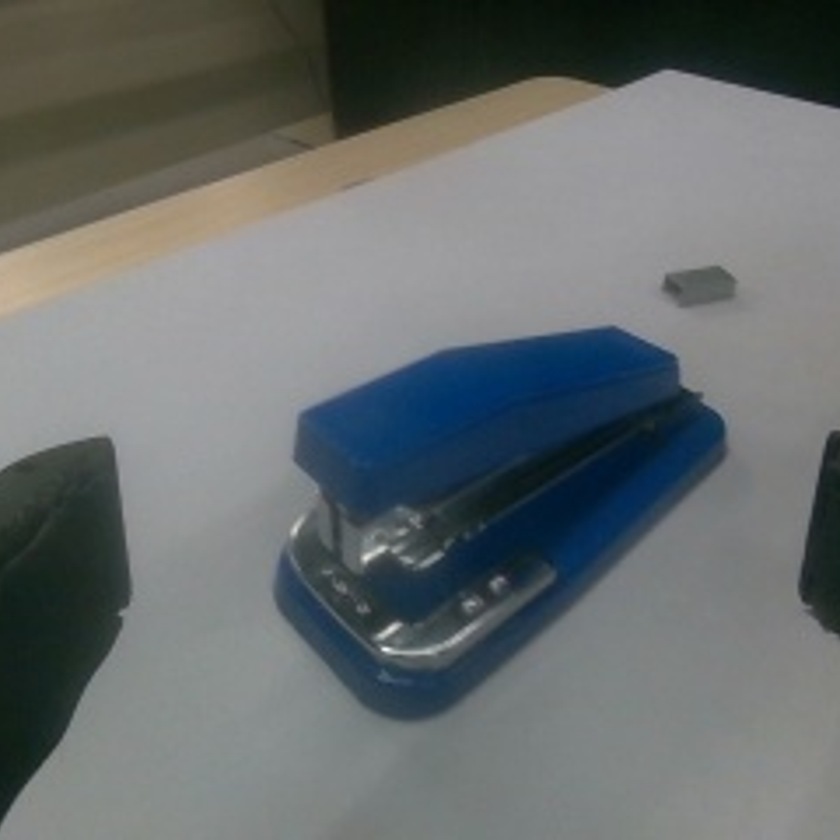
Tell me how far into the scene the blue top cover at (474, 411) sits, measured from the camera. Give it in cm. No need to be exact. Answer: 16 centimetres
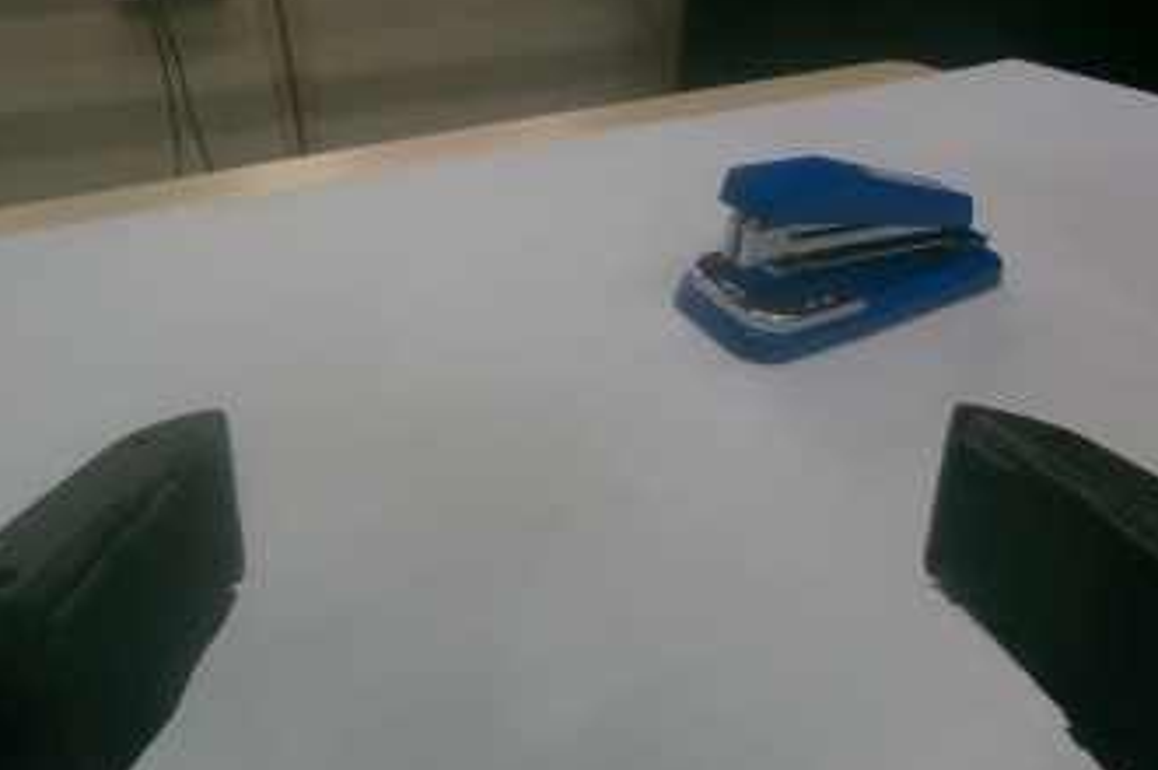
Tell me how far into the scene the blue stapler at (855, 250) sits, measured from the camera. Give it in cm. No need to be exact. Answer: 28 centimetres
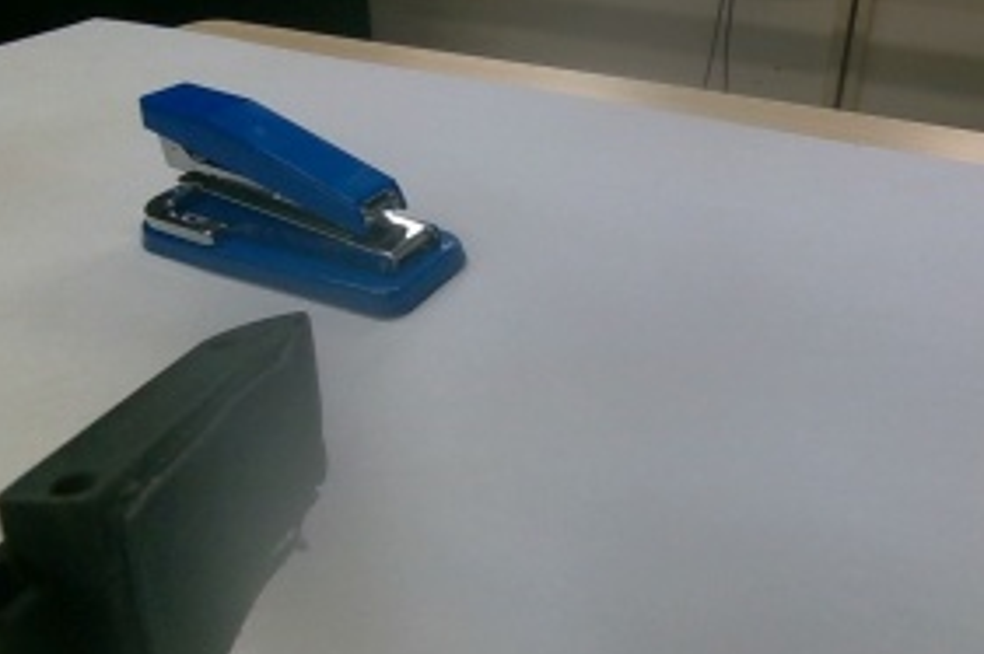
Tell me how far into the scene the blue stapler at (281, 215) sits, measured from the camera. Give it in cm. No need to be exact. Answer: 29 centimetres
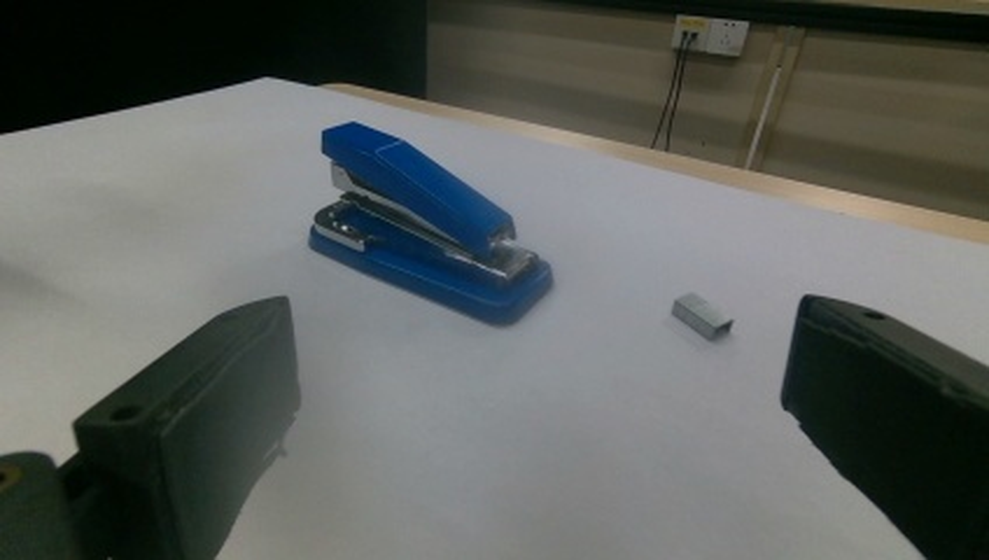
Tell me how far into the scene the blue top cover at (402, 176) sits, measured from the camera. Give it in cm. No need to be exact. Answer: 24 centimetres
